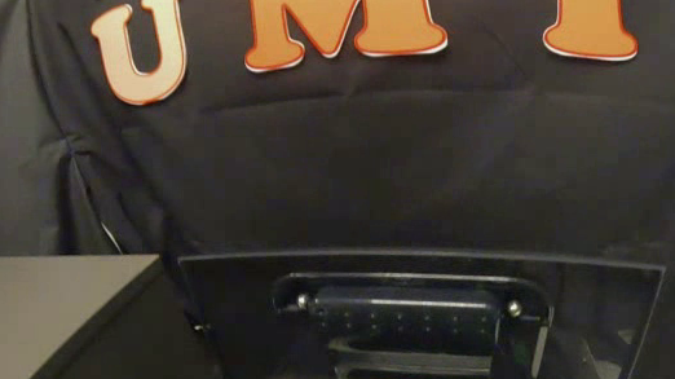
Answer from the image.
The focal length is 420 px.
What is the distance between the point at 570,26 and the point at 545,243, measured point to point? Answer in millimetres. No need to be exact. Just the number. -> 487
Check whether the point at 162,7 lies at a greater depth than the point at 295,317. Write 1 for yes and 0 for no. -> 1
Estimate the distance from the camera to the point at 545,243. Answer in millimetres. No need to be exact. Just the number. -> 740
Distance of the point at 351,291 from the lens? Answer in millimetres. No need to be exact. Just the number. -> 299
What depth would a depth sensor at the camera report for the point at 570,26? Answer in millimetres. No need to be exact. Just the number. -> 586
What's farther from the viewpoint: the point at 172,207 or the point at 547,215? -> point at 172,207
